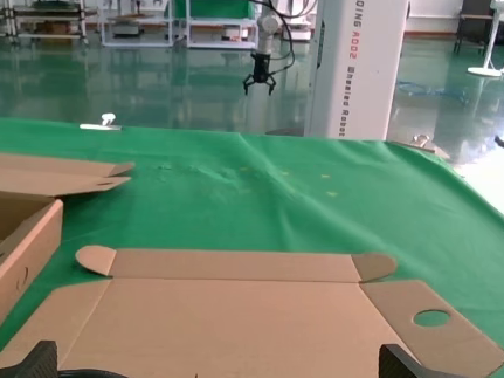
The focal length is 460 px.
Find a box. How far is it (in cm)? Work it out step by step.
Location: (280, 334)
Endpoints: (55, 291), (497, 367)
Size in the image = √((497 - 55)² + (367 - 291)²) = 448 px
True size ≈ 33.7 cm
Distance = focal length · true size / size in the image = 460 · 33.7 / 448 = 34.6 cm
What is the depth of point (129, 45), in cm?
407.7
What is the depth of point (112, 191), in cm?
60.6
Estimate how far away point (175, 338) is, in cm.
33.1
